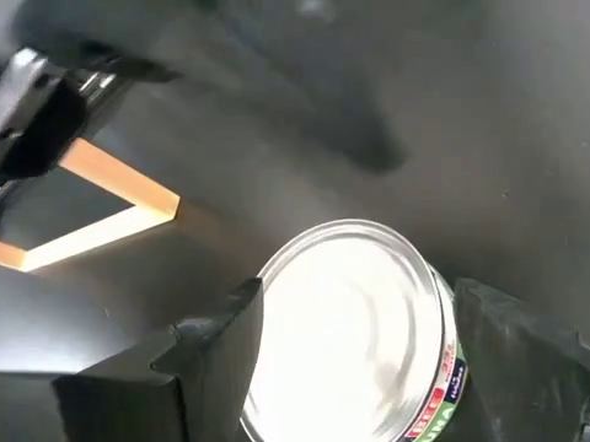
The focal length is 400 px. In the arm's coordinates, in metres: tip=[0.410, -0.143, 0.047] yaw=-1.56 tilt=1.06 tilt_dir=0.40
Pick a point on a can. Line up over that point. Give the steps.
Can: at (348, 332)
Going straight down, the gripper lands at: (404, 321)
Gap right in the image ≈ -0.021 m
Gap up in the image ≈ 0.001 m
Image right, in the arm's axes = (cos(yaw), sin(yaw)) = (cos(-1.56), sin(-1.56)) = (0.011, -1.000)
Image up, in the arm's axes = (-sin(yaw), cos(yaw)) = (1.000, 0.011)
Move = gap right * image right + gap up * image up = -0.021 * (0.011, -1.000) + 0.001 * (1.000, 0.011) = (0.001, 0.021) m
New position = tip + move = (0.410, -0.143) + (0.001, 0.021) = (0.411, -0.122) m
Length of the move = sqrt(0.001^2 + 0.021^2) = 0.021 m
Lined up before moving (within 0.02 m)? 0.021 >= 0.02, so no
